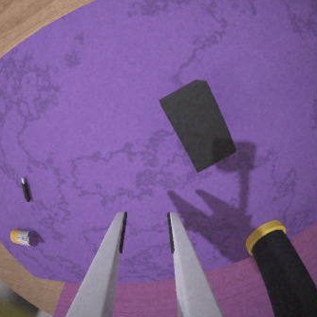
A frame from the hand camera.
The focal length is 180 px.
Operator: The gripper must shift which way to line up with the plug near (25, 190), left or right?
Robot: Left, I think.
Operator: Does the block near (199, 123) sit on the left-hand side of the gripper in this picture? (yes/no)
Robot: No
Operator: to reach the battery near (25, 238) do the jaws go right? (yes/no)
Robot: No
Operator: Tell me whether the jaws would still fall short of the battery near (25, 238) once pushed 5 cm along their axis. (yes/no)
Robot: Yes
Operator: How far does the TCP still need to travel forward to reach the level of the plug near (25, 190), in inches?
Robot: About 3.8 in, forward only.
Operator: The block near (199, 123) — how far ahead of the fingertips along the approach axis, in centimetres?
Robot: The block near (199, 123) is 5.9 cm ahead.
